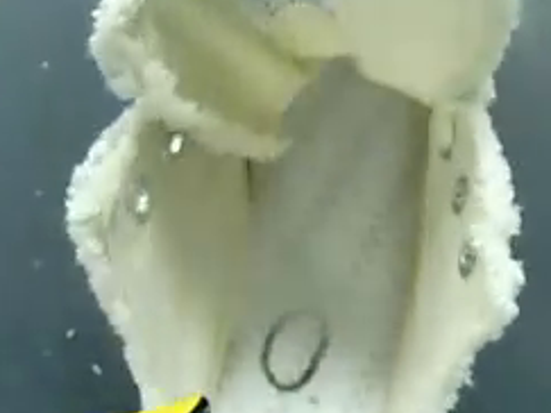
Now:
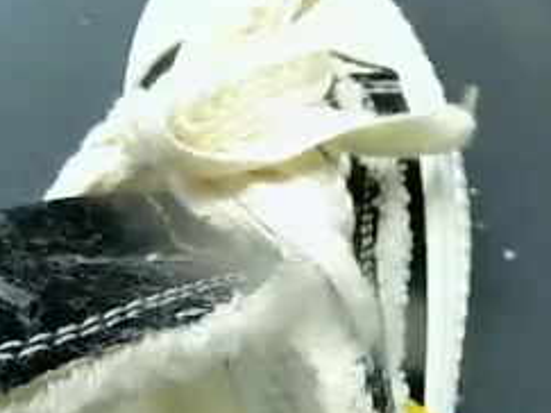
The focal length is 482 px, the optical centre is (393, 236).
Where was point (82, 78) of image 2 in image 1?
hidden
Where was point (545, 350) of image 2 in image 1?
[539, 306]
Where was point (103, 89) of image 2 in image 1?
hidden
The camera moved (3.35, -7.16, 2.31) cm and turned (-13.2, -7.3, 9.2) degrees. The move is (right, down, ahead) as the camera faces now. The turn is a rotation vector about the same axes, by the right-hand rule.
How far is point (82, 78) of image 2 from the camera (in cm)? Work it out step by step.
In image 1: hidden, so can't triangulate
Estimated depth: about 16.5 cm
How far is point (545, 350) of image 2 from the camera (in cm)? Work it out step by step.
In image 1: (539, 306)
Lens distortion: too large to triangulate
Estimated depth: about 17.3 cm
